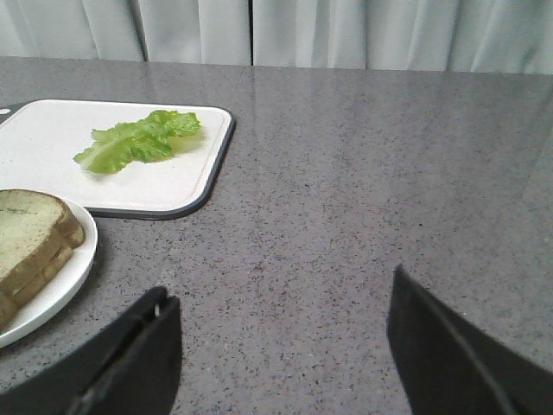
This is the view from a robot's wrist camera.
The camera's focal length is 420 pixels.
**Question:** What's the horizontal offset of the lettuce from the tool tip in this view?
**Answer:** Best guess: 0.155 meters to the left.

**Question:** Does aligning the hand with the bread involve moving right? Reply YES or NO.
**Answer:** NO

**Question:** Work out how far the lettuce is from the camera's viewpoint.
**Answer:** 0.510 meters.

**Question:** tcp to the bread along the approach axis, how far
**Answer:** It's 0.224 meters.

